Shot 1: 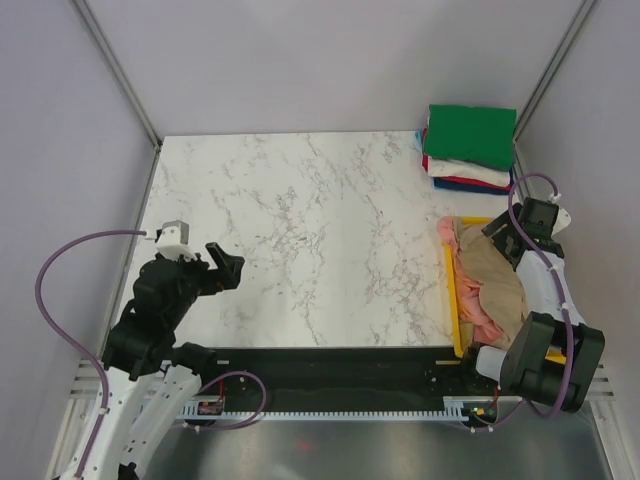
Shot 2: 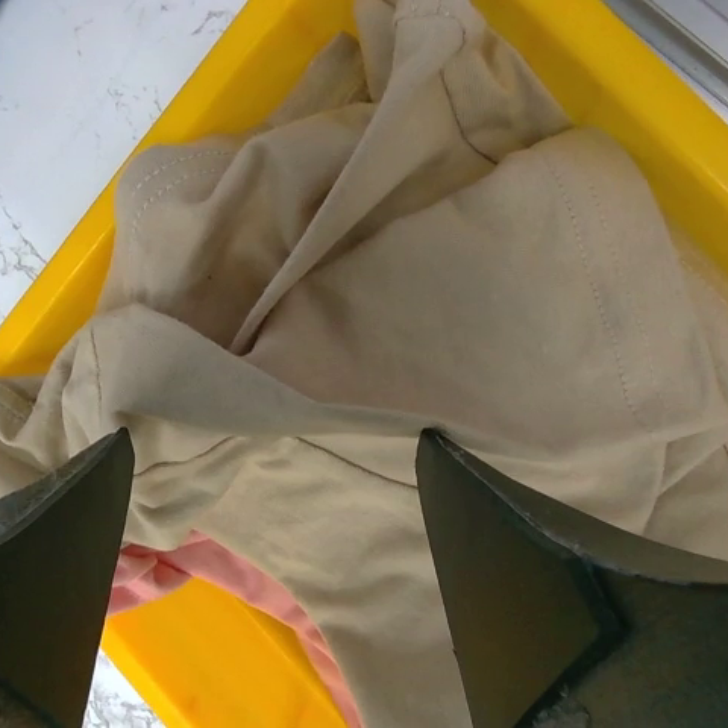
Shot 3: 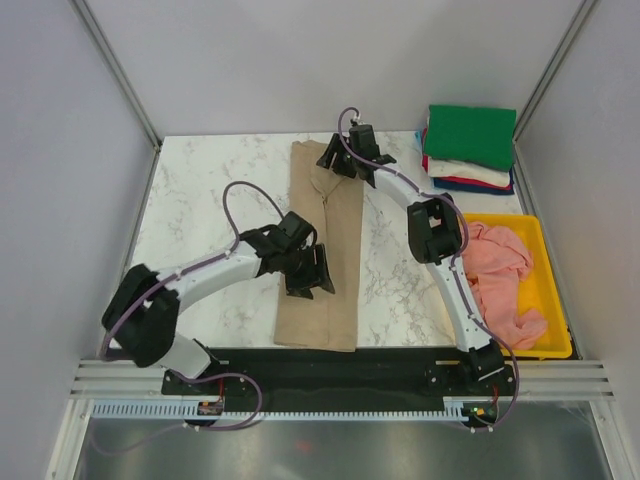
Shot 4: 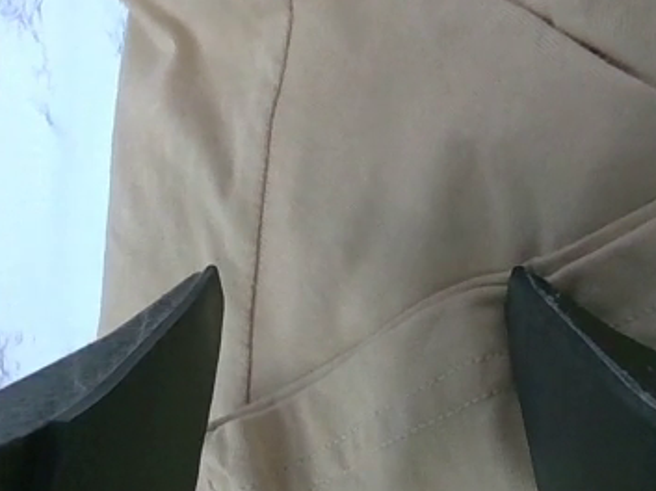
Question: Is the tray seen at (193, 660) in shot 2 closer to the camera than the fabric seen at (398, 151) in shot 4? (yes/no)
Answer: No.

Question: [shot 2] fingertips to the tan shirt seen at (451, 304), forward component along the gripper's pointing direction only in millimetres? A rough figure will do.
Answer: 31

